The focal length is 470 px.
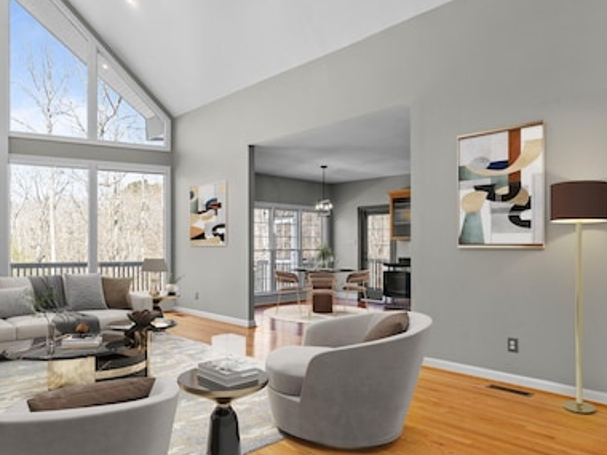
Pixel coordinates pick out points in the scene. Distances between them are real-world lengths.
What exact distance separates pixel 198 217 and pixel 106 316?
2.80 metres

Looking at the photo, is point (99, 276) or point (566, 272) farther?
point (99, 276)

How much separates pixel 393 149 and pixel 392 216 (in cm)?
234

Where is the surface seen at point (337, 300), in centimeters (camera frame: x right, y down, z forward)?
(68, 158, 1003)

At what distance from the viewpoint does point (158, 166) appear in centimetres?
793

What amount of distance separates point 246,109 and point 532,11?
12.1 feet

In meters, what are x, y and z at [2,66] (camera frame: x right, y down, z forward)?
(-4.39, -2.35, 6.41)

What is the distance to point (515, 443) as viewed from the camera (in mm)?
2952

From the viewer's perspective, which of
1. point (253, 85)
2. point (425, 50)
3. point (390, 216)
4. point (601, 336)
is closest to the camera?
point (601, 336)

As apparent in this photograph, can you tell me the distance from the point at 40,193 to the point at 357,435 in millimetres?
6286

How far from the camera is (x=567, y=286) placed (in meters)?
3.90

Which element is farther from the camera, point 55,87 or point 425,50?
point 55,87

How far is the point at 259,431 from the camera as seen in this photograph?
9.58 ft

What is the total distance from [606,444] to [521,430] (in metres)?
0.44

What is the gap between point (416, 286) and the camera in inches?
188

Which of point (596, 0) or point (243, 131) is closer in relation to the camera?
point (596, 0)

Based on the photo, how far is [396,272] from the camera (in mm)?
8874

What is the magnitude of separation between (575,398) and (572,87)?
93.8 inches

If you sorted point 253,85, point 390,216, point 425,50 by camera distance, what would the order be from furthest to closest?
point 390,216 → point 253,85 → point 425,50

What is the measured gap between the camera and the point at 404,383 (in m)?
2.78

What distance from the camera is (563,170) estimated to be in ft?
12.9

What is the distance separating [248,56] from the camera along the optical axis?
20.3 ft

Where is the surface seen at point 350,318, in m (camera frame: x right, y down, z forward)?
(0.33, 0.68, 3.49)
